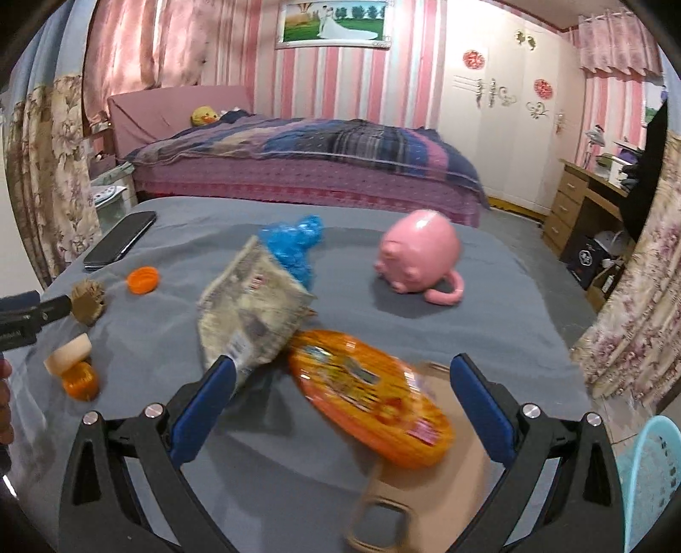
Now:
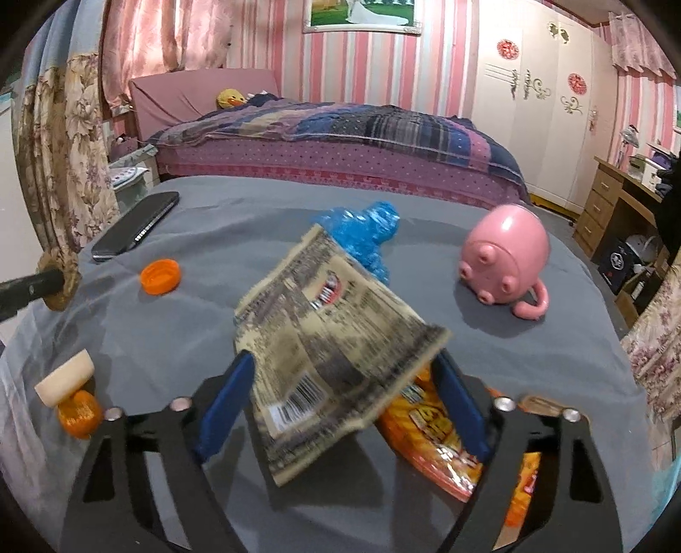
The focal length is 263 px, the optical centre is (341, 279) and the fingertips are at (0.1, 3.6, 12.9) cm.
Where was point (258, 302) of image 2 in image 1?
[213, 294]
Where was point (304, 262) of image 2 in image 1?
[245, 263]
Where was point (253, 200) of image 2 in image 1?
[218, 218]
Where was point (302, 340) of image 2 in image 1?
[237, 312]
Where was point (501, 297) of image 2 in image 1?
[410, 286]
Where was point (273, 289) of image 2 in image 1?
[223, 284]
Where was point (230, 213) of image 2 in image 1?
[198, 229]
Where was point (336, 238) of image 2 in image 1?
[268, 245]
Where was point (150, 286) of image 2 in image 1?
[135, 287]
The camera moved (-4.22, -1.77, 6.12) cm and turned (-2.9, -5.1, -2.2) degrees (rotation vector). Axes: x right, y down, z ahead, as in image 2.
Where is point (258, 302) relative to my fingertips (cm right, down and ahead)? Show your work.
In image 1: (213, 294)
Lens distortion: small
Corrected for the turn = (213, 294) rotated by (2.9, 5.1, 2.2) degrees = (241, 276)
Shift in y = 276 − 302 = -26 px
Pixels from centre = 276 − 279 = -3 px
Depth = (focal length × move down − pixels from centre × move ahead) / shift = (263 × (-1.77) − (-3) × 6.12) / (-26) = (-465.51 − (-18.36)) / (-26) = -447.15 / (-26) = 17.2 cm
Right of the camera ≈ -5.6 cm
Down from the camera ≈ 1.6 cm
From the fingertips = (right, down, depth) − fingertips = (-5.6, 1.6, 17.2) − (0.1, 3.6, 12.9) = (-5.7, -2.0, 4.3) cm
Would closing now pinch that exact spot? no
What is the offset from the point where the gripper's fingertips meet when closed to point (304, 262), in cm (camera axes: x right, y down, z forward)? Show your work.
In image 1: (245, 263)
Lens distortion: too large to triangulate
Depth ≈ 16.5 cm
Right of the camera = (x − centre x) × depth / focal length = (304 − 341) × 16.5 / 263 = -2.3 cm
Down from the camera = (y − centre y) × depth / focal length = (262 − 279) × 16.5 / 263 = -1.1 cm
From the fingertips = (right, down, depth) − fingertips = (-2.3, -1.1, 16.5) − (0.1, 3.6, 12.9) = (-2.4, -4.7, 3.6) cm
Would closing now pinch that exact spot? no
